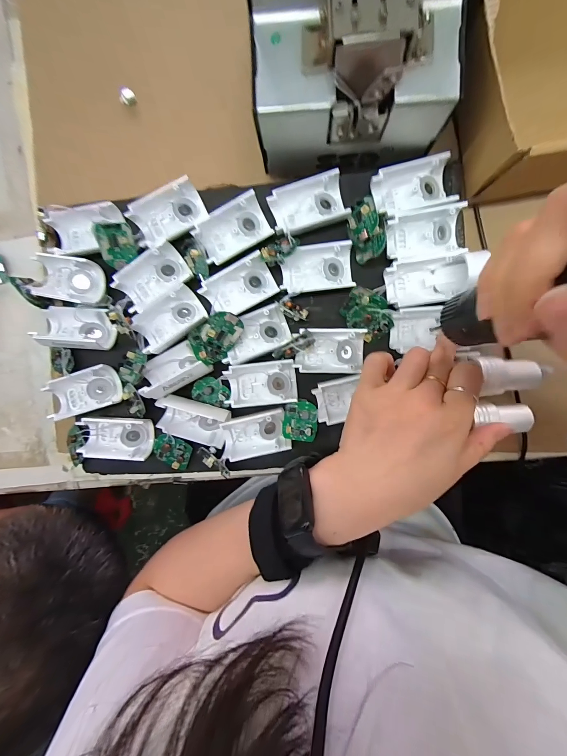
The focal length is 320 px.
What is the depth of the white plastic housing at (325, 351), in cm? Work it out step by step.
Endpoints: (295, 355), (363, 356)
Actual span ≈ 5.5 cm
Span in pixels = √((363 - 295)² + (356 - 355)²) = 68 px
Depth = focal length · actual span / span in pixels = 320 · 5.5 / 68 = 25.9 cm
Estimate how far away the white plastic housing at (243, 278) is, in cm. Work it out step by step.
Endpoints: (210, 303), (270, 270)
Actual span ≈ 5.5 cm
Span in pixels = √((270 - 210)² + (303 - 270)²) = 68 px
Depth = focal length · actual span / span in pixels = 320 · 5.5 / 68 = 25.9 cm
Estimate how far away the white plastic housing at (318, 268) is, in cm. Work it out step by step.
Endpoints: (281, 272), (350, 264)
Actual span ≈ 5.6 cm
Span in pixels = √((350 - 281)² + (272 - 264)²) = 69 px
Depth = focal length · actual span / span in pixels = 320 · 5.6 / 69 = 26.0 cm
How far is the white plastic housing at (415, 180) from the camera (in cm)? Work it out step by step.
Endpoints: (370, 180), (450, 158)
Actual span ≈ 6.3 cm
Span in pixels = √((450 - 370)² + (180 - 158)²) = 83 px
Depth = focal length · actual span / span in pixels = 320 · 6.3 / 83 = 24.3 cm
